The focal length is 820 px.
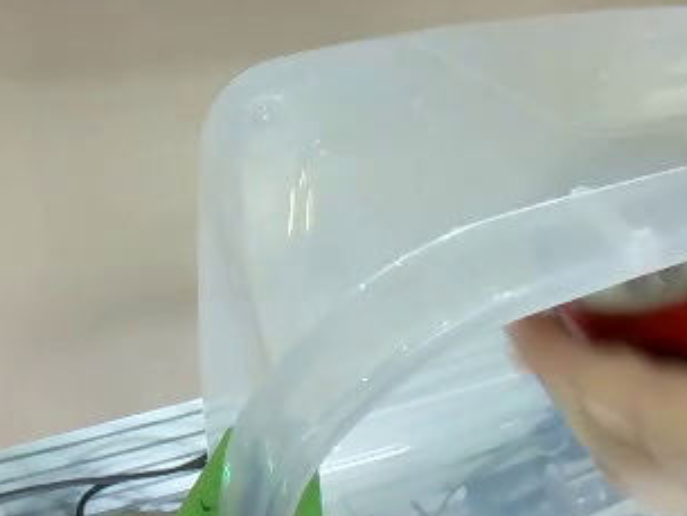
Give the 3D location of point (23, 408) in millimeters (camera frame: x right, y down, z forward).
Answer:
(-164, 79, 396)

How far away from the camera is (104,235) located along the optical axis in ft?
1.137

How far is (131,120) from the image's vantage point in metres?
0.316

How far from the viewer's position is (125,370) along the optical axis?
407 mm

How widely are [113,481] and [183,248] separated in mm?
405

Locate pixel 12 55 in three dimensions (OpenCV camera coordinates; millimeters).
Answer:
(-119, -76, 276)

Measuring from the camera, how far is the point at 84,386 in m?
0.403

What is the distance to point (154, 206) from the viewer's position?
0.348 m

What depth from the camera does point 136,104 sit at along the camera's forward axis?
31.2 centimetres

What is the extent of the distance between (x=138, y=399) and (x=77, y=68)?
7.95 inches

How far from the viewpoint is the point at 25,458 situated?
2.084ft

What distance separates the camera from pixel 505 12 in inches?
14.04

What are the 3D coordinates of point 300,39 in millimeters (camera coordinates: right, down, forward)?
(-16, -88, 324)

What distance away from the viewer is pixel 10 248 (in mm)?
330
